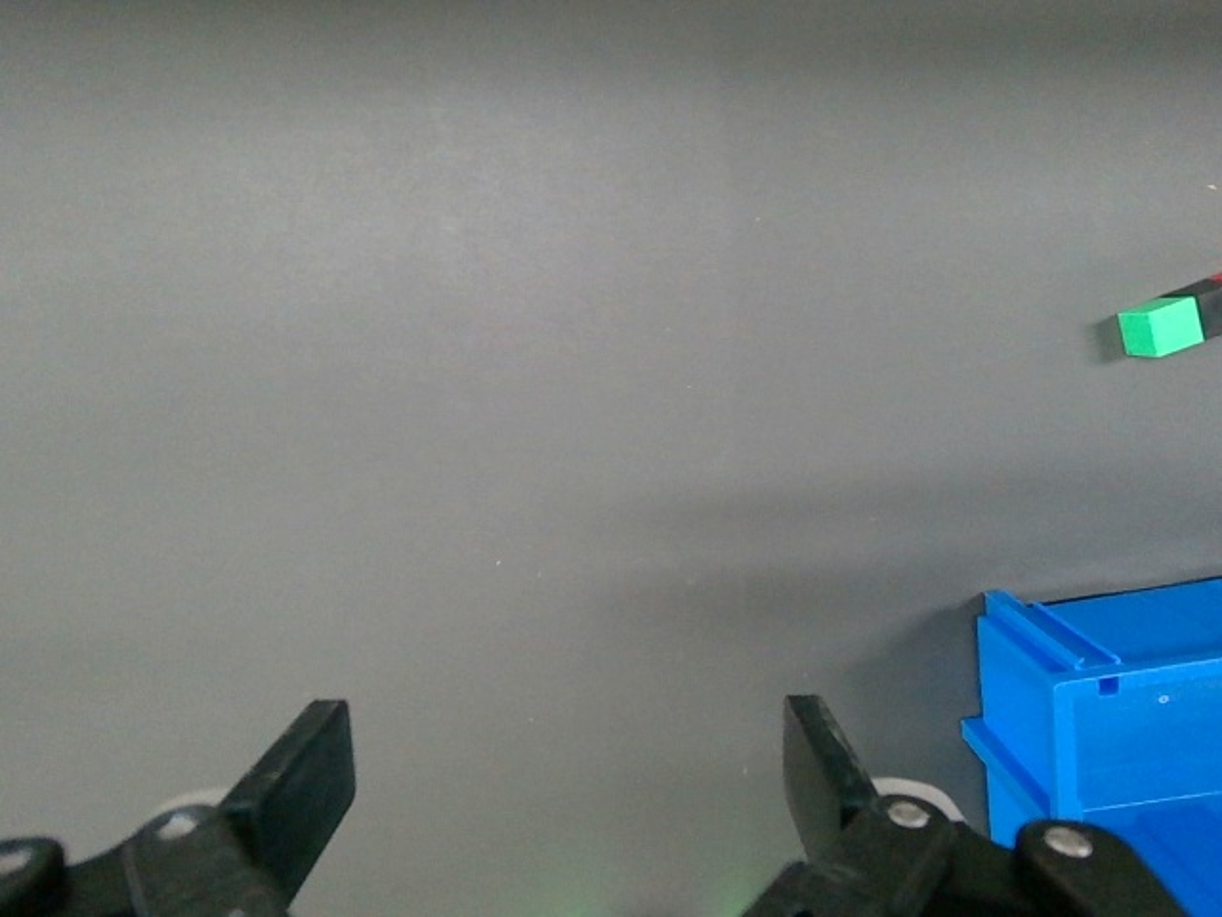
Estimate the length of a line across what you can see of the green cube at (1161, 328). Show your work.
Real size: about 4.1 cm
Edge pixels: (1154, 299), (1167, 353)
Apparent size = sqrt((1167 - 1154)^2 + (353 - 299)^2) = 56 px
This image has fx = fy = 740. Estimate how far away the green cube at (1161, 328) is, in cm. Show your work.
Depth = focal length * real size / apparent size = 740 * 4.1 / 56 = 54.2 cm
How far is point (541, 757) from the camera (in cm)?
63.6
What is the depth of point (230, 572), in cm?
60.1
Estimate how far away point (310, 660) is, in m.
0.62
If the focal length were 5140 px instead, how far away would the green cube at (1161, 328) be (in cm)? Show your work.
Depth = focal length * real size / apparent size = 5140 * 4.1 / 56 = 376.3 cm
